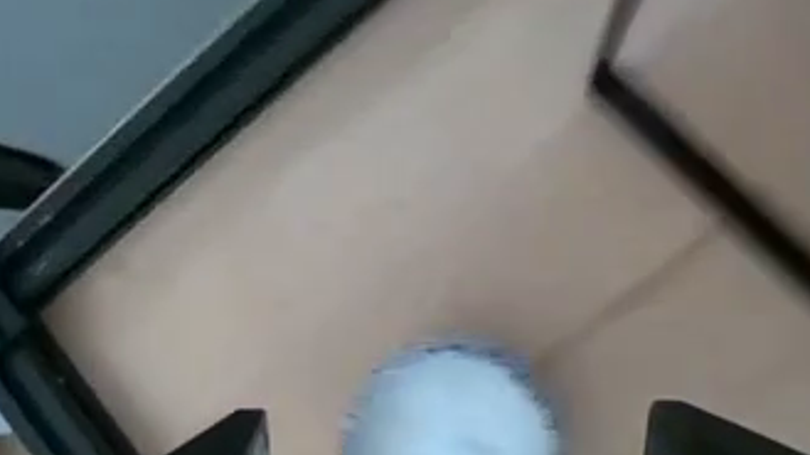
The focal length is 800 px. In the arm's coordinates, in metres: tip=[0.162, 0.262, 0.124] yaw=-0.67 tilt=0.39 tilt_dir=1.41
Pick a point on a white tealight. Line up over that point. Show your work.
White tealight: pixel (446, 453)
Where the gripper would land: (494, 362)
Gap right in the image ≈ -0.013 m
Gap up in the image ≈ -0.024 m
Image right, in the arm's axes = (cos(yaw), sin(yaw)) = (cos(-0.67), sin(-0.67)) = (0.784, -0.621)
Image up, in the arm's axes = (-sin(yaw), cos(yaw)) = (0.621, 0.784)
Move = gap right · image right + gap up · image up = -0.013 · (0.784, -0.621) + (-0.024) · (0.621, 0.784) = (-0.025, -0.011) m
New position = tip + move = (0.162, 0.262) + (-0.025, -0.011) = (0.137, 0.251) m
Length of the move = √((-0.025)² + (-0.011)²) = 0.027 m
Lined up already (within 0.02 m)? 0.027 ≥ 0.02, so no
